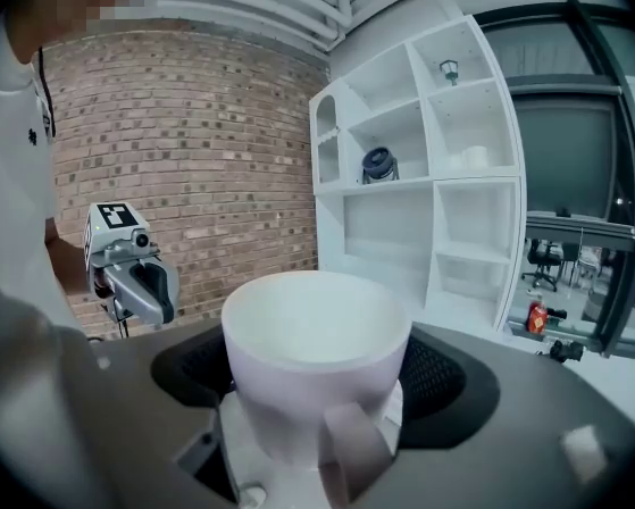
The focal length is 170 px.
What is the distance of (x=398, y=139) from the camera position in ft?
2.526

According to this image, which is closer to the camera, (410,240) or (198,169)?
(198,169)

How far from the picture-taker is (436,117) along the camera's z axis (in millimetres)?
484

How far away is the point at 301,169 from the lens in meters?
1.097

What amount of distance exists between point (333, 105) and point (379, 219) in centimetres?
76.6

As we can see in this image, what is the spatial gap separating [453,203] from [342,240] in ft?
2.453

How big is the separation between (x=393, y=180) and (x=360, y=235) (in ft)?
1.716

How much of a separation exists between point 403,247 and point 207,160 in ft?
3.956

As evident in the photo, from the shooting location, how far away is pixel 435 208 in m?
0.528

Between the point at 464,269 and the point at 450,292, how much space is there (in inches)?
5.56

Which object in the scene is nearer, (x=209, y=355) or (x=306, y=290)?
(x=209, y=355)

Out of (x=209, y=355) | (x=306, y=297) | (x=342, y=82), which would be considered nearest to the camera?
(x=209, y=355)

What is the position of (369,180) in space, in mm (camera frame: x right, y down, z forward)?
(273, -385, 822)

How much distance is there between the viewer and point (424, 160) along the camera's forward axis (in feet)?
2.297

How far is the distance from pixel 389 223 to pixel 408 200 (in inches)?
7.15

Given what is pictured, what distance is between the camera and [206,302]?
87.2cm

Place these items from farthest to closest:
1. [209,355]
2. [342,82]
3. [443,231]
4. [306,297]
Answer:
[342,82]
[443,231]
[306,297]
[209,355]

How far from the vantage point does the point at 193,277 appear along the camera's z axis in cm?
81.3

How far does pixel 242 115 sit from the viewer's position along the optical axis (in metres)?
0.778

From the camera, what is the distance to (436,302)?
65.7 cm

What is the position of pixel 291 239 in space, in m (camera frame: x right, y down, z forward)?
(-0.177, -0.103, 1.147)

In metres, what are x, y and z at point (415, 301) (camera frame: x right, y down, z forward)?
(0.434, 0.216, 0.699)

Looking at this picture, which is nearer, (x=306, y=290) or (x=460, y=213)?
(x=306, y=290)
